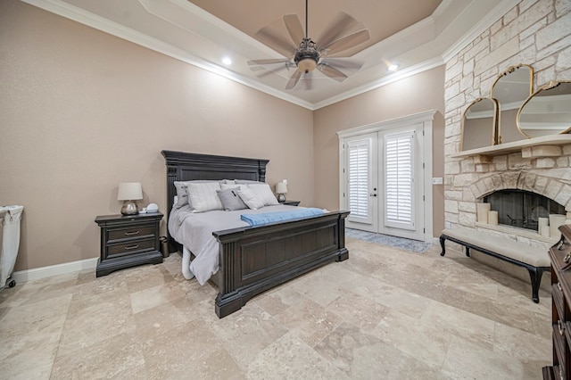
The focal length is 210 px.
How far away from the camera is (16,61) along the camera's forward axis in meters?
2.38

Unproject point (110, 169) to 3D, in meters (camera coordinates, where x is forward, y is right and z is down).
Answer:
(2.90, -2.45, -0.28)

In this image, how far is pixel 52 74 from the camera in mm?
2547

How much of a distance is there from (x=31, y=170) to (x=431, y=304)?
4.55 metres

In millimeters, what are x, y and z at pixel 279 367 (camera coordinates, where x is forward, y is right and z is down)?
(1284, -36, 1096)

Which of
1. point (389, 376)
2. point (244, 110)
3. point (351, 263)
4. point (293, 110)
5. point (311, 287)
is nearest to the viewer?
point (389, 376)

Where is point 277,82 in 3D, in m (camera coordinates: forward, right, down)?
(4.54, -0.19, -2.35)

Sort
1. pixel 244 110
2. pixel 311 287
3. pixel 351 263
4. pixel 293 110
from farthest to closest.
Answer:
pixel 293 110 > pixel 244 110 > pixel 351 263 > pixel 311 287

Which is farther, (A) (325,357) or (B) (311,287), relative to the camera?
(B) (311,287)

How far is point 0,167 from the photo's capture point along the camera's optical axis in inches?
90.7

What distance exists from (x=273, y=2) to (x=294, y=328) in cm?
365

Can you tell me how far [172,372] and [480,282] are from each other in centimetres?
306

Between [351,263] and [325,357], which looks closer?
[325,357]

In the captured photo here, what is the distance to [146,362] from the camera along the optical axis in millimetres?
1319

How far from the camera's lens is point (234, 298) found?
1.85 metres

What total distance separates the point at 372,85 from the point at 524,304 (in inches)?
167

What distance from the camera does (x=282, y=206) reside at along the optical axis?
3.62m

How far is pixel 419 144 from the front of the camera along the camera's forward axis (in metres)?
3.90

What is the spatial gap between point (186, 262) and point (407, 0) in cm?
423

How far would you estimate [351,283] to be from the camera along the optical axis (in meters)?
2.34

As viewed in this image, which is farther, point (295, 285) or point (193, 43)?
point (193, 43)

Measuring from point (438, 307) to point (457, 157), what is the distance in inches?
99.7

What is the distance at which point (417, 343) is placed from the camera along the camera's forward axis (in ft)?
4.80
